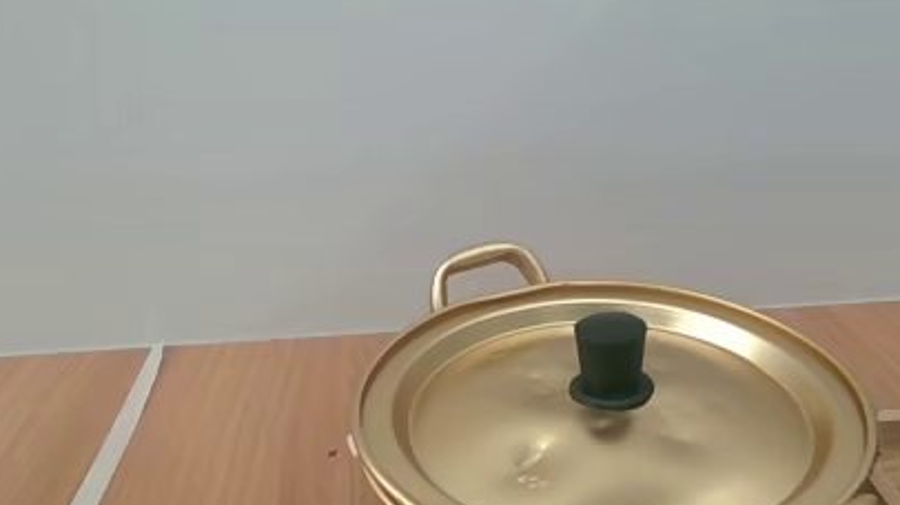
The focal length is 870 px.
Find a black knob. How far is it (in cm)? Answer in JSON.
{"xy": [612, 384], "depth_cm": 27.8}
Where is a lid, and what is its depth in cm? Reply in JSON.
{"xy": [575, 428], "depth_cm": 27.3}
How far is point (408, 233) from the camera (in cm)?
47.0
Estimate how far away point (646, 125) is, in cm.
44.9
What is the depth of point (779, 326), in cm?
32.5
